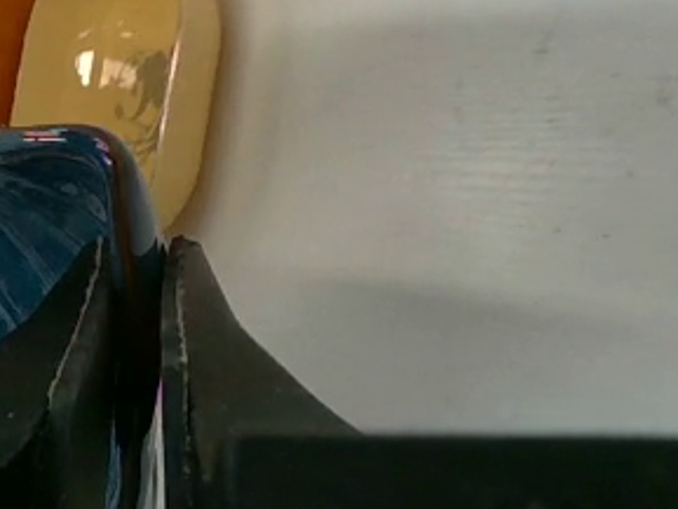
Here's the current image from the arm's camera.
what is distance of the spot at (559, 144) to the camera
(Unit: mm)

Looks like 270mm.

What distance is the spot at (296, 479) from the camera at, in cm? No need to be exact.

Depth: 3cm.

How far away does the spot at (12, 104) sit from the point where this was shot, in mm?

I'd say 446mm.

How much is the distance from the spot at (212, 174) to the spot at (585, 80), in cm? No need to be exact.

approx 17cm

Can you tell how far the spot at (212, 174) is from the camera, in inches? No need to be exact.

Its depth is about 15in.

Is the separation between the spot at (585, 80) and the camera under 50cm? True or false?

True.

